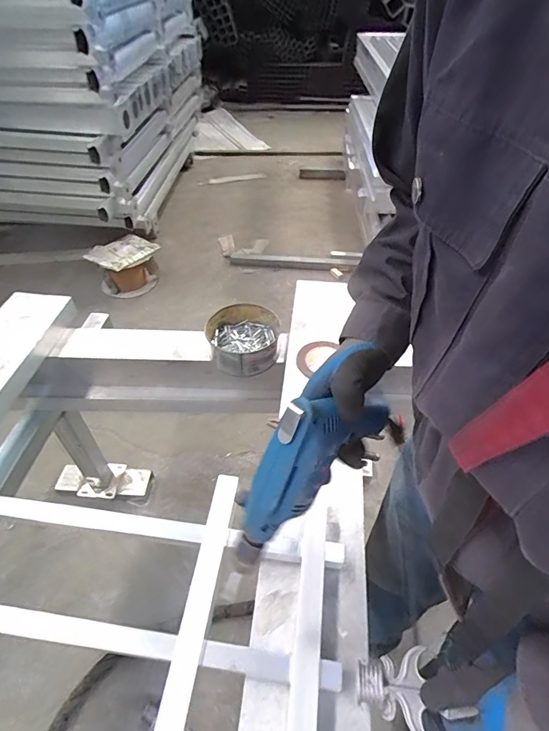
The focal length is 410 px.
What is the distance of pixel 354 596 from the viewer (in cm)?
54.1

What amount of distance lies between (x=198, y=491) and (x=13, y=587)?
1.835ft

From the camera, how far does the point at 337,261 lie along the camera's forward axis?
2259 mm

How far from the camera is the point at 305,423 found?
0.353 m

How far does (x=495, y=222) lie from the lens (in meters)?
0.207

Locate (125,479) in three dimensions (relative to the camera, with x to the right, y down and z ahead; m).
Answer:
(-0.489, 0.375, 1.333)

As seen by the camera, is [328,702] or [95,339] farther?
[95,339]

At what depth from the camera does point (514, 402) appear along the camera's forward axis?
186 mm

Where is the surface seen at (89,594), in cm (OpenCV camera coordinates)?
(-51.1, 63.5, 112.4)

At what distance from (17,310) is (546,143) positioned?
107.4 cm

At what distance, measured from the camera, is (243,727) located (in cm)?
45.0

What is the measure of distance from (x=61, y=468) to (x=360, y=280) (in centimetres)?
130.9

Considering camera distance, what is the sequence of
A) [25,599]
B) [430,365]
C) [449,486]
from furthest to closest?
[25,599], [449,486], [430,365]

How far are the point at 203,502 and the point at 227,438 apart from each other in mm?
284

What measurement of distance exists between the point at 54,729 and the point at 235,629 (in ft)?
1.457

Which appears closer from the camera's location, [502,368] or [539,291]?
[539,291]

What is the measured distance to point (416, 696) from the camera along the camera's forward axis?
1.414 ft

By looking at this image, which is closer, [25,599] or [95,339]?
[95,339]

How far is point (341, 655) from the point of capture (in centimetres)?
49.6

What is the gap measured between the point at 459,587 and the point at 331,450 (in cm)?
21.1

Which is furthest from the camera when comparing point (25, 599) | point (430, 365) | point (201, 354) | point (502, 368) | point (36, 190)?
point (36, 190)

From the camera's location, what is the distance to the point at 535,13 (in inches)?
7.04

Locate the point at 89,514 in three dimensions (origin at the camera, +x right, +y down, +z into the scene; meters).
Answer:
(-0.264, 0.212, 0.579)
